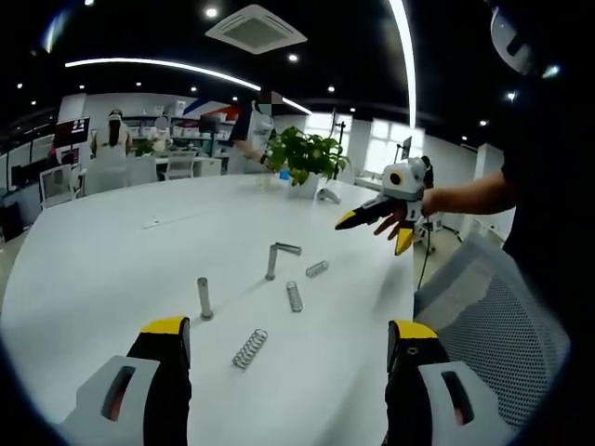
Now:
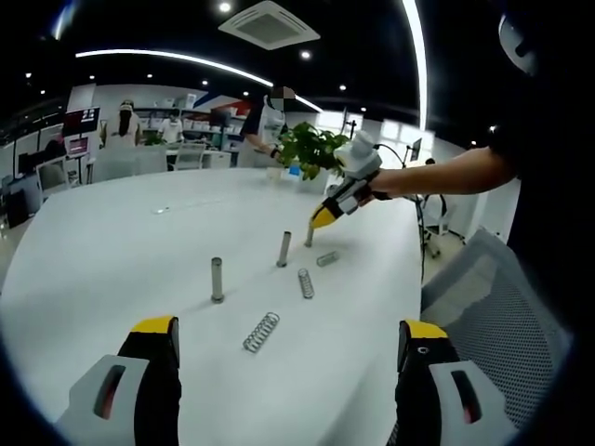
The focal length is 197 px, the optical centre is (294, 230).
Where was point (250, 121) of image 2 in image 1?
[239, 126]
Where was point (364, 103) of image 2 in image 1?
[354, 104]
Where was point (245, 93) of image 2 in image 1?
[234, 98]
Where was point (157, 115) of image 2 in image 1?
[147, 123]
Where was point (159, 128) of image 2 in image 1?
[148, 137]
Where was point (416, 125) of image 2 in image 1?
[406, 124]
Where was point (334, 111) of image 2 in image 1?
[323, 113]
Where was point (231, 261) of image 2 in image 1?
[218, 275]
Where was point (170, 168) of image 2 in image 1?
[161, 177]
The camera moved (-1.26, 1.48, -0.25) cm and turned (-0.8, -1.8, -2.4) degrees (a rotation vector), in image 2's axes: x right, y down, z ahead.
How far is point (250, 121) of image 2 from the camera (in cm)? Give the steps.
Same point in image 1: (239, 126)
Lens distortion: too large to triangulate
Depth ≈ 129.8 cm
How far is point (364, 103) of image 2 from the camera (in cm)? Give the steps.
Same point in image 1: (354, 104)
Lens distortion: too large to triangulate
Depth ≈ 392.4 cm
